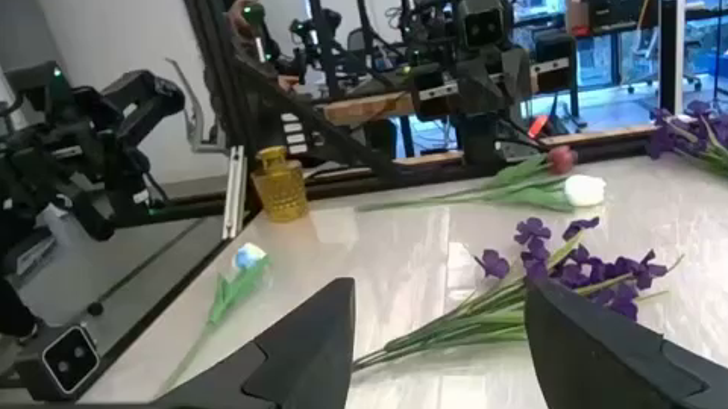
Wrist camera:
The estimated depth of pixel x=414, y=211 from the camera is 66.8 cm.
Straight-line distance, pixel x=586, y=368 to pixel x=287, y=190: 67.4 cm.
Relative to the camera, pixel x=287, y=190 sits at a depth of 73.3 cm.
By my estimate, pixel x=584, y=200 is 57.2 cm from the camera.
The distance of pixel x=584, y=200 from pixel x=484, y=165 is about 19.6 cm.
The range from the camera to pixel x=484, y=165 is 74.3 cm.
